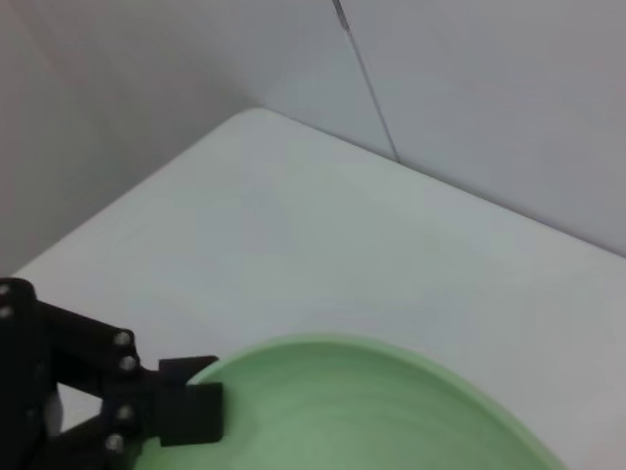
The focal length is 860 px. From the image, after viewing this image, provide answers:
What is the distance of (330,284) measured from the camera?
0.585 meters

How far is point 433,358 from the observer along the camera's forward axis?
50.2 centimetres

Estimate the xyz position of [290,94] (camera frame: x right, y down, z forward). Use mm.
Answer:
(-19, -121, 737)

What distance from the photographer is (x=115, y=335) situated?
0.788 feet

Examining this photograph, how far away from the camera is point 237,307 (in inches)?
23.67

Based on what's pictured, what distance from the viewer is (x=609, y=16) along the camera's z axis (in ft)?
1.285

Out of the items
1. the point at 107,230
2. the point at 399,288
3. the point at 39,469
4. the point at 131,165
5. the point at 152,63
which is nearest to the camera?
the point at 39,469

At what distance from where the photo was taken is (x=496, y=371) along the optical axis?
47.8 centimetres

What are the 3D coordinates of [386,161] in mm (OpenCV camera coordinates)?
(58, -58, 669)

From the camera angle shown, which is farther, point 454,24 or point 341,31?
point 341,31

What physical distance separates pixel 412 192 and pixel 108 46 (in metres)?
0.592

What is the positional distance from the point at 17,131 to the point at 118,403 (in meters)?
1.280

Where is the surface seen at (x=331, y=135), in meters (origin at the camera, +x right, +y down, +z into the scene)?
(0.016, -0.084, 0.725)

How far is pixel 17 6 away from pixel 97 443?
123.8 centimetres

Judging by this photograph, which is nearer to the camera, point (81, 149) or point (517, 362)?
point (517, 362)

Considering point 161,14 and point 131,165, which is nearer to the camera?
point 161,14

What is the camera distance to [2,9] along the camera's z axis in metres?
1.320

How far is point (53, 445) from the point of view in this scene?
21.0 cm

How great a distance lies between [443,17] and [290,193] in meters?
0.233

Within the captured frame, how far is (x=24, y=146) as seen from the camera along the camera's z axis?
143.0 centimetres

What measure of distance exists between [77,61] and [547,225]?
2.949ft

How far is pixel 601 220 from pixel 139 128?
0.850 meters

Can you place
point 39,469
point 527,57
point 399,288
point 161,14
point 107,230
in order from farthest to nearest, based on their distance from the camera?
point 161,14 → point 107,230 → point 399,288 → point 527,57 → point 39,469
